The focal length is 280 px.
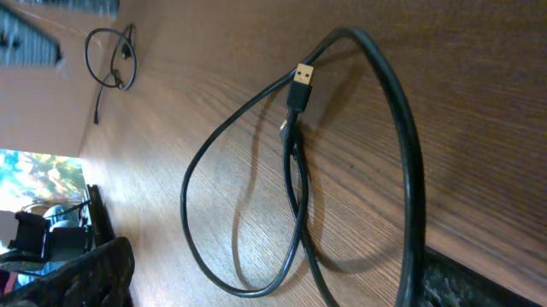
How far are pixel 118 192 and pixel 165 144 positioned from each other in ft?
0.718

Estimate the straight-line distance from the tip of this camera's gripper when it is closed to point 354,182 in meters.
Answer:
0.098

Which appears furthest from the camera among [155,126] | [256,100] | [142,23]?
[142,23]

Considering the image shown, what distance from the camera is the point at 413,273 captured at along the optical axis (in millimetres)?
90

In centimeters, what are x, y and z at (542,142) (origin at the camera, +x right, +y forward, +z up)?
(11.4, 11.5, 0.4)

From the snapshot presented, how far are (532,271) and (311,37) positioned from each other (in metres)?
0.195

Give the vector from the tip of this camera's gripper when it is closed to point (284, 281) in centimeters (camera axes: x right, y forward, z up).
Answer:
(1.0, 10.9, -6.0)

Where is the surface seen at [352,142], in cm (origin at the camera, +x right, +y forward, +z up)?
(5.3, 18.1, 0.7)

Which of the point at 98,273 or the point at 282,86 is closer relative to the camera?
the point at 98,273

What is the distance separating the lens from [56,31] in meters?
0.806

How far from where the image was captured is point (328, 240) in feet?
0.600

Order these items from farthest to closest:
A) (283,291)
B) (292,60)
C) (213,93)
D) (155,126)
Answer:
1. (155,126)
2. (213,93)
3. (292,60)
4. (283,291)

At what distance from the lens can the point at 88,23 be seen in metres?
0.841

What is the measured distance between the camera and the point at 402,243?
149 mm

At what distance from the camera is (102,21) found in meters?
0.858

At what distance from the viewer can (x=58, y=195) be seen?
7.729ft

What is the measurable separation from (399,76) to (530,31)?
5.8 cm

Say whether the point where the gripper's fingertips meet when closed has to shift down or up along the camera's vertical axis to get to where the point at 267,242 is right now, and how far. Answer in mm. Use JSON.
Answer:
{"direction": "down", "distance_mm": 37}

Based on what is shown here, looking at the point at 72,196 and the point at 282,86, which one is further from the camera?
the point at 72,196

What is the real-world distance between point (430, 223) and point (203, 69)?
1.008 ft

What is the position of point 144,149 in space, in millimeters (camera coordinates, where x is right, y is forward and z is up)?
(-218, 474, 6)

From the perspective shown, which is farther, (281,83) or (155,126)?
(155,126)

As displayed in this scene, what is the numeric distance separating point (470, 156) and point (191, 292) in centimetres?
28.5

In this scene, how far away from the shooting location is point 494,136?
5.00 inches

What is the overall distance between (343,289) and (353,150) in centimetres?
8.7

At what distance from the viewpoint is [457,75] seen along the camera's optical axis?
0.467ft

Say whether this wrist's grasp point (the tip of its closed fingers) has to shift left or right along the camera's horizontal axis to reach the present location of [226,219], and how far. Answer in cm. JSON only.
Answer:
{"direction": "left", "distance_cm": 4.3}
